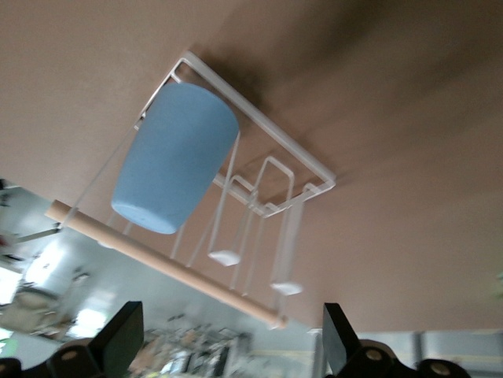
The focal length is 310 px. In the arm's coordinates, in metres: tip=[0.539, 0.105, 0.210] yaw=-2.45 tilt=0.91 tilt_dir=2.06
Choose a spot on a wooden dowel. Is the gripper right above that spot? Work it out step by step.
Wooden dowel: pixel (181, 272)
Where the gripper would land: (294, 74)
Error right in the picture ≈ -0.068 m
Error up in the picture ≈ -0.094 m
Picture right, in the arm's axes = (cos(yaw), sin(yaw)) = (cos(-2.45), sin(-2.45)) = (-0.770, -0.638)
Picture up, in the arm's axes = (-sin(yaw), cos(yaw)) = (0.638, -0.770)
Move = error right · picture right + error up · picture up = -0.068 · (-0.770, -0.638) + (-0.094) · (0.638, -0.770) = (-0.008, 0.116) m
Target = tip + move = (0.539, 0.105) + (-0.008, 0.116) = (0.531, 0.221) m
Distance to move = √((-0.008)² + 0.116²) = 0.116 m
Lined up (within 0.02 m)? 0.116 ≥ 0.02, so no
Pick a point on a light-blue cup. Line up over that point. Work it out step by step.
Light-blue cup: pixel (173, 161)
Where the gripper would land: (294, 74)
Error right in the picture ≈ -0.070 m
Error up in the picture ≈ 0.002 m
Picture right, in the arm's axes = (cos(yaw), sin(yaw)) = (cos(-2.45), sin(-2.45)) = (-0.770, -0.638)
Picture up, in the arm's axes = (-sin(yaw), cos(yaw)) = (0.638, -0.770)
Move = error right · picture right + error up · picture up = -0.070 · (-0.770, -0.638) + 0.002 · (0.638, -0.770) = (0.055, 0.043) m
Target = tip + move = (0.539, 0.105) + (0.055, 0.043) = (0.594, 0.148) m
Distance to move = √(0.055² + 0.043²) = 0.070 m
Lined up before the move (within 0.02 m)? 0.070 ≥ 0.02, so no
